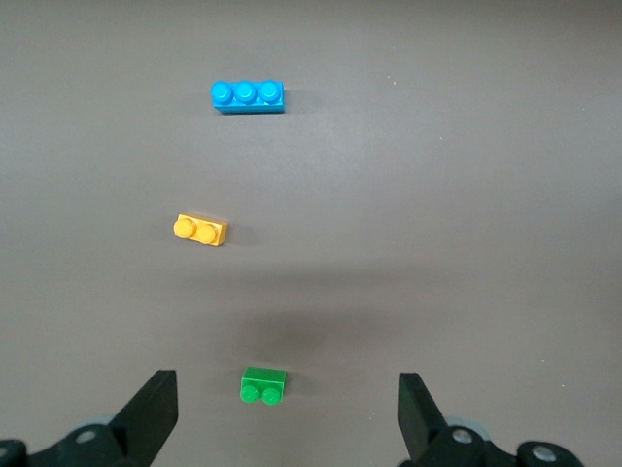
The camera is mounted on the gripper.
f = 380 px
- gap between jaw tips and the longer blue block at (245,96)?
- 416 millimeters.
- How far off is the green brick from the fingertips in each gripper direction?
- Left: 65 millimeters; down: 184 millimeters; forward: 369 millimeters.
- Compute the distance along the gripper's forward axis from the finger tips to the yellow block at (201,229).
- 355 millimeters.
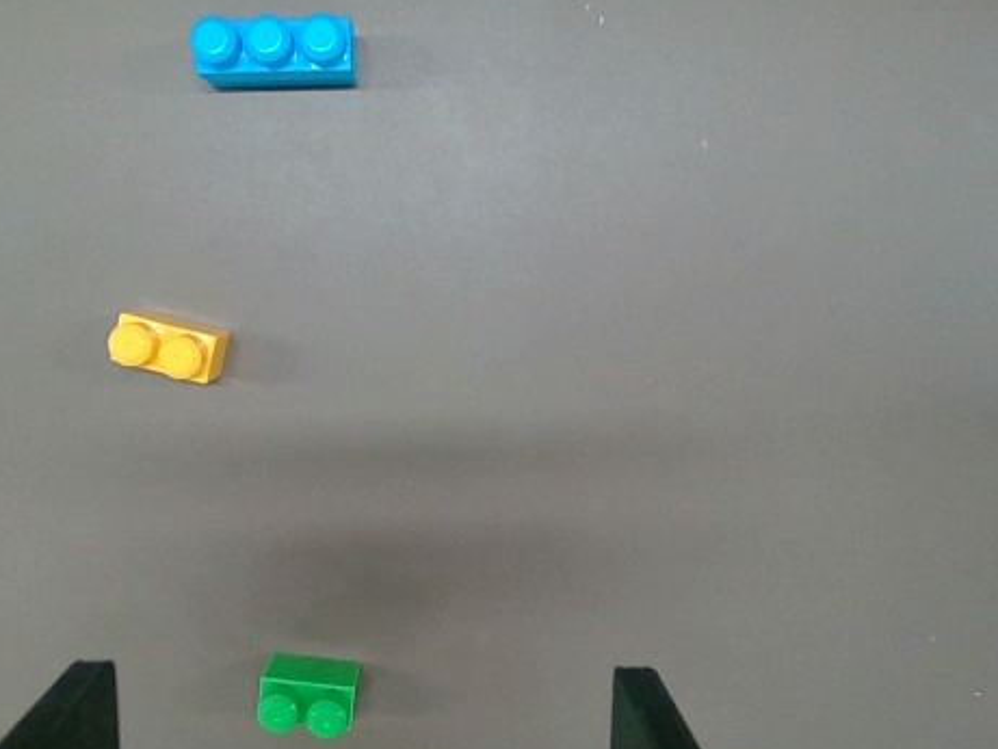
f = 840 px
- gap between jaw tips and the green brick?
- 416 millimeters.
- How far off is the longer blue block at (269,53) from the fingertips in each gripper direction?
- Left: 80 millimeters; up: 216 millimeters; forward: 345 millimeters.
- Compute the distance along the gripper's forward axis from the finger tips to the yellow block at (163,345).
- 355 millimeters.
